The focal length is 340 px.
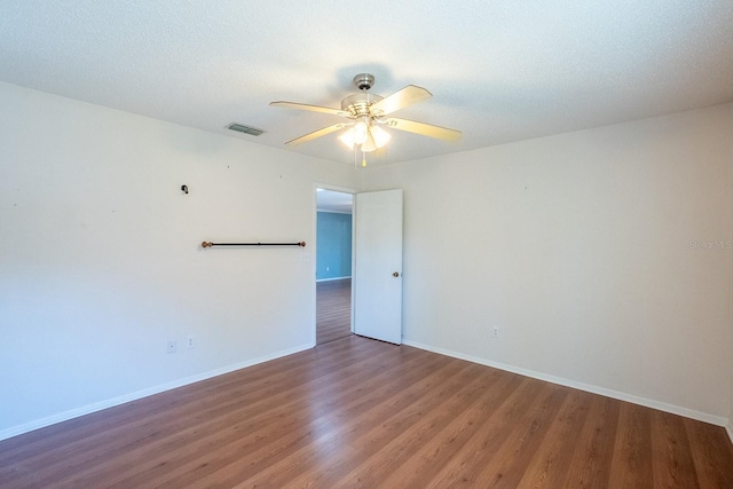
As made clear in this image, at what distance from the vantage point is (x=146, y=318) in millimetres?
2955

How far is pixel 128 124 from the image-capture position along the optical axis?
111 inches

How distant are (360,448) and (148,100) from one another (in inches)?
114

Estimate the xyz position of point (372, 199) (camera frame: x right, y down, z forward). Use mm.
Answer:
(87, -615, 4730)

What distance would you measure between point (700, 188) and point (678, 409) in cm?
173

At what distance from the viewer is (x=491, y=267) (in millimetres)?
3734

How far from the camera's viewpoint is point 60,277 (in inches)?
99.5

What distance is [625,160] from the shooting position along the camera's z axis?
293 centimetres

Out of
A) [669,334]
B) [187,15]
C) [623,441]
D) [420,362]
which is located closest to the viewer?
[187,15]

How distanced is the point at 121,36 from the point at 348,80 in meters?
1.21

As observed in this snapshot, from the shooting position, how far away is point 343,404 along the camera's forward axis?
2822 millimetres

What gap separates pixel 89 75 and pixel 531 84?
2.83 meters

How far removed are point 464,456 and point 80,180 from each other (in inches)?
133

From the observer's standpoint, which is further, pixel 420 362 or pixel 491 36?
pixel 420 362

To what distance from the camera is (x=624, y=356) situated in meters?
2.95

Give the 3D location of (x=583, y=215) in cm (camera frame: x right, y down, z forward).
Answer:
(199, -26, 315)

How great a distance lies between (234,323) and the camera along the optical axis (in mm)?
3553

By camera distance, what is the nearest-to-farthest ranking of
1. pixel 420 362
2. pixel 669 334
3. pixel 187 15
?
pixel 187 15, pixel 669 334, pixel 420 362

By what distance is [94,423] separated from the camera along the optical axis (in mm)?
2514

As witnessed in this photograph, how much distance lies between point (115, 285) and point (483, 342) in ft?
11.7

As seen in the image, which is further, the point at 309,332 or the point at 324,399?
the point at 309,332

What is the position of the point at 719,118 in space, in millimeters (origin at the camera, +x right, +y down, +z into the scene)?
(2634, -939, 2561)

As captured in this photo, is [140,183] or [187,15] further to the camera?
[140,183]
